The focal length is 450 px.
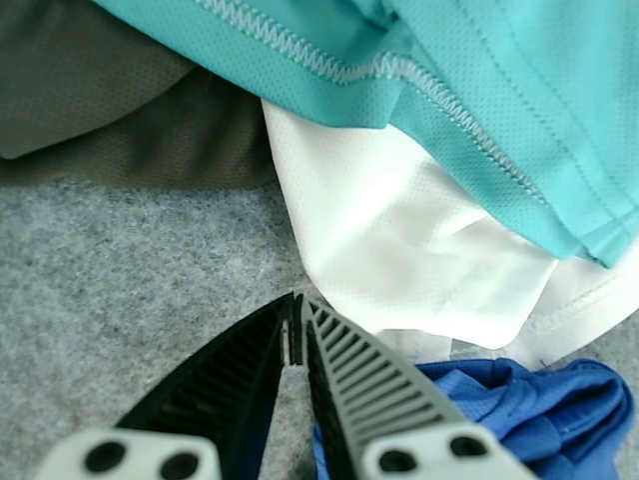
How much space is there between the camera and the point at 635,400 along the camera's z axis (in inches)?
6.29

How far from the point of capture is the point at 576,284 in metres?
0.143

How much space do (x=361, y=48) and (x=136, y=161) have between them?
0.207 feet

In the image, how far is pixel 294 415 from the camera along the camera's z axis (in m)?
0.141

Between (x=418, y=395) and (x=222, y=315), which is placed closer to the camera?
(x=418, y=395)

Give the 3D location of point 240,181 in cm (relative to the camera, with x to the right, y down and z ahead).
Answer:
(-1.9, -1.5, 12.5)

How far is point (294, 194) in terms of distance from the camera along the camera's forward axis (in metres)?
0.118

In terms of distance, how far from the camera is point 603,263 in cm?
13.7

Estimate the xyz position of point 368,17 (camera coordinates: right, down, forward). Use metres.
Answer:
(0.013, -0.050, 0.104)

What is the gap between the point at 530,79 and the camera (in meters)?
0.100

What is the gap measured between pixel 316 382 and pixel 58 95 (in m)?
0.089

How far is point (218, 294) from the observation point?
0.425ft

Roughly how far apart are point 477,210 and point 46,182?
11.4 cm

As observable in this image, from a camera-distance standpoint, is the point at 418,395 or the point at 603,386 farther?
the point at 603,386

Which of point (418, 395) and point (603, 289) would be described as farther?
point (603, 289)

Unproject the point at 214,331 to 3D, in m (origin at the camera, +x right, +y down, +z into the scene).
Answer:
(-0.028, 0.027, 0.131)

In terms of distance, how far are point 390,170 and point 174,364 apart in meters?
0.082

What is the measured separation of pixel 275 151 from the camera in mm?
117

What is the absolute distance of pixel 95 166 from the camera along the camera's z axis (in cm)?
11.6

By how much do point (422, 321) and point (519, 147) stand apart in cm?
5.0

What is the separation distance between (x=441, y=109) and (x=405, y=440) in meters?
0.072
